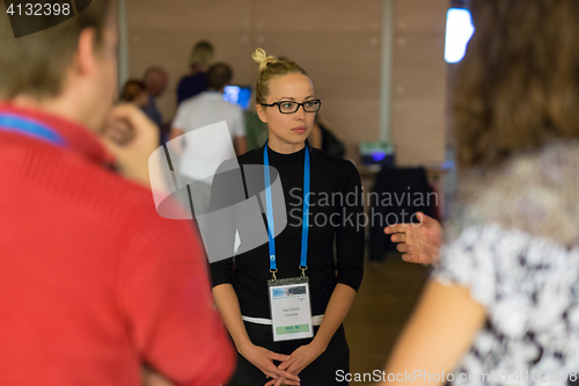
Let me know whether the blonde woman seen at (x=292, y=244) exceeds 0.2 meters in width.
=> Yep
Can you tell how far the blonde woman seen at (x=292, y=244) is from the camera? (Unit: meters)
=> 1.820 meters
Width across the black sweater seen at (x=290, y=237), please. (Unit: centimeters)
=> 41.7 centimeters
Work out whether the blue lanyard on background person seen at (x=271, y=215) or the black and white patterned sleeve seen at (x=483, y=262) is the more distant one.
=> The blue lanyard on background person
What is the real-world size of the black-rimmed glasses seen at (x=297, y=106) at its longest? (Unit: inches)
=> 5.6 inches
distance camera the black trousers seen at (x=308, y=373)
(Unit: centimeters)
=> 180.2 centimeters
